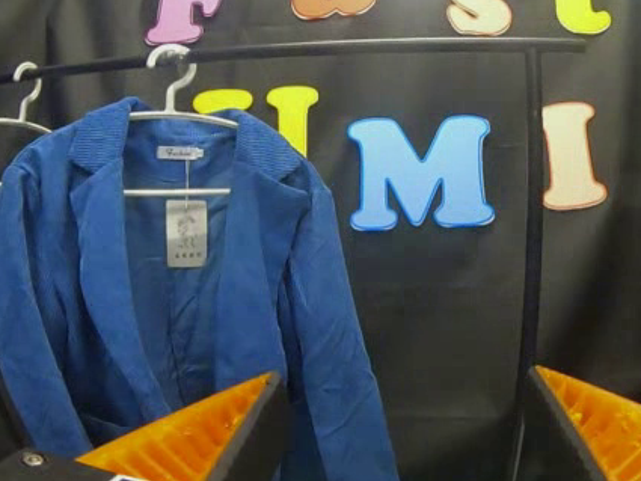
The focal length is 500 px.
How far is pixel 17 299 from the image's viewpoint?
458 millimetres

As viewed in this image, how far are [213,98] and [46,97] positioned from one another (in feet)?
1.725

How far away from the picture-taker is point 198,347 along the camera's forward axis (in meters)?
0.605

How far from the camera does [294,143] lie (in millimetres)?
1185

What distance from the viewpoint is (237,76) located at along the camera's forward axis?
1.190 metres

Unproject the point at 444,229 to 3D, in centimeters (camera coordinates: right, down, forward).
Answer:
(29.9, -2.5, 114.5)

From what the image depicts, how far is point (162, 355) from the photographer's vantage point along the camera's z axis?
22.90 inches

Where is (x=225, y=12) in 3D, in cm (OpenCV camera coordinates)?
(-29.1, -69.7, 118.9)

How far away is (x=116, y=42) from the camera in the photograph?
3.922 ft

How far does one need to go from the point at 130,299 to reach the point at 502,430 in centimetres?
102.8

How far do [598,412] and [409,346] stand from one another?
107.0cm

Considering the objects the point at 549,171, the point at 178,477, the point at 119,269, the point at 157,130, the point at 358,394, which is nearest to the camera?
the point at 178,477

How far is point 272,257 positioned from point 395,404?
738 millimetres

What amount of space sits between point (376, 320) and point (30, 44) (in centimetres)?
131.2

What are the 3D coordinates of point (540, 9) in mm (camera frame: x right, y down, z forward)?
(594, -711, 1079)

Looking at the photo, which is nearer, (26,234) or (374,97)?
(26,234)

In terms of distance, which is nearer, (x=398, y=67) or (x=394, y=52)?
(x=394, y=52)

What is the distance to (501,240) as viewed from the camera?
3.695 ft

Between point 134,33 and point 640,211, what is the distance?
150.6cm

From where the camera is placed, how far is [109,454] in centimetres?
10.2

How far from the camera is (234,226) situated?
56.3 cm

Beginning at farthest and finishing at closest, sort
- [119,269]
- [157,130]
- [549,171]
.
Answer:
[549,171]
[157,130]
[119,269]

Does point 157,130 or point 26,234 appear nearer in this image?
point 26,234
